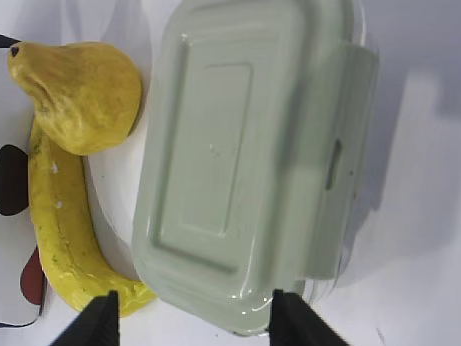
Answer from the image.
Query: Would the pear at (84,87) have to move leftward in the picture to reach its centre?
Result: No.
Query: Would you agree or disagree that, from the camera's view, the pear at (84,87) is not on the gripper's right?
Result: Agree.
